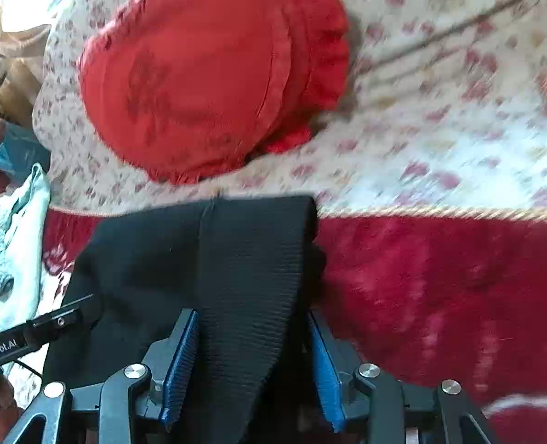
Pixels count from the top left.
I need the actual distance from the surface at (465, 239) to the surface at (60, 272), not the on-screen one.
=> Around 55.0cm.
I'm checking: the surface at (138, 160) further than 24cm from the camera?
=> yes
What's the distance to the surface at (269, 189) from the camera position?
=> 28.6cm from the camera.
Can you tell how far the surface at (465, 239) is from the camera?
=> The depth is 12.5cm.
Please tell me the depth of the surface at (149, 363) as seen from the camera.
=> 7.7cm from the camera.
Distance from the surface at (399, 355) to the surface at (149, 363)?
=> Best guess: 10.2cm.
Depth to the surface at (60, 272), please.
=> It's about 39.0cm away.
